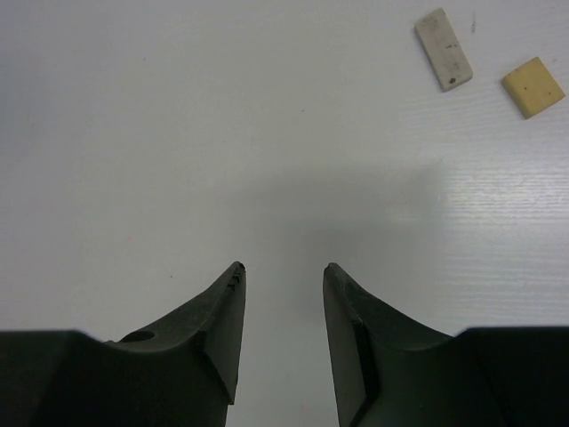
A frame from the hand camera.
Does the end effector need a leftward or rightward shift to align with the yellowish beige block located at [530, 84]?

right

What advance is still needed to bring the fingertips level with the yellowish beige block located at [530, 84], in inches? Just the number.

5.1

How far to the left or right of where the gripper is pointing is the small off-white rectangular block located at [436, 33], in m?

right: 0.108

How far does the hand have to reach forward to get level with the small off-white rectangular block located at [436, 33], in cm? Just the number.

17.8

